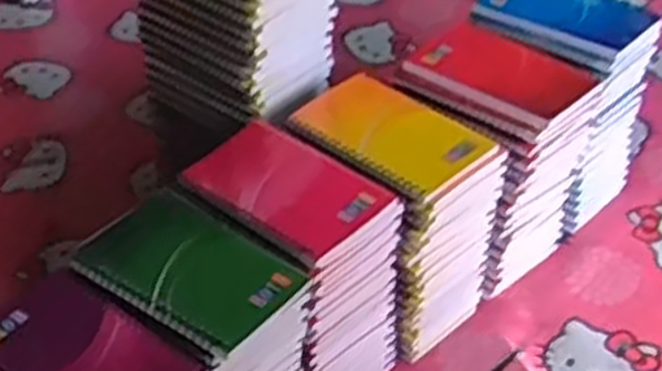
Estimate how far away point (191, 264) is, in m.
0.598
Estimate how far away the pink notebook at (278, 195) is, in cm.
66.2
